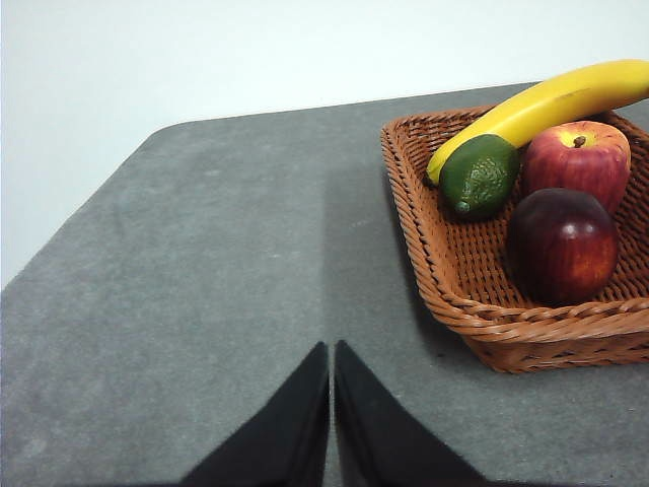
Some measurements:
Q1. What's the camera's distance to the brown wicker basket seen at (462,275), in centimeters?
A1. 31.5 cm.

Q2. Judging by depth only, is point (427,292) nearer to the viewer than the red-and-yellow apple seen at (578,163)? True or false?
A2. True.

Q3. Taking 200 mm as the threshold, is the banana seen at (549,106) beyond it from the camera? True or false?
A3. True.

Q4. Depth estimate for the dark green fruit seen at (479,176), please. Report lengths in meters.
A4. 0.337 m.

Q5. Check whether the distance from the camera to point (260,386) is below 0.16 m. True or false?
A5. False.

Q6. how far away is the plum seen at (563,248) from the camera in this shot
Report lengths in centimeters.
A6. 25.4 cm.

